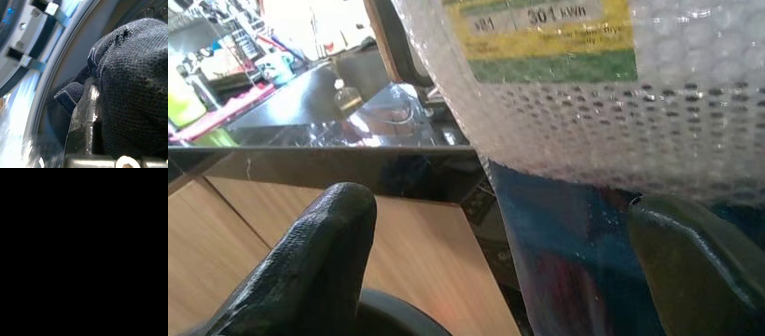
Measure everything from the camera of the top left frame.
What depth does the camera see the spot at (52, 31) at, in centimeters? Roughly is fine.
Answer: Estimated at 19 cm.
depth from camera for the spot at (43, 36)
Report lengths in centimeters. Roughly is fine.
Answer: 19 cm from the camera.
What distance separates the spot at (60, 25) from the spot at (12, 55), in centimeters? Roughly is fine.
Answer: Estimated: 8 cm.
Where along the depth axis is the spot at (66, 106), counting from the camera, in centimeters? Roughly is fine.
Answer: About 10 cm from the camera.
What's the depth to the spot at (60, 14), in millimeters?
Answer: Approximately 176 mm.
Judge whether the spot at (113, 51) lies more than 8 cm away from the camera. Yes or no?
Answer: no
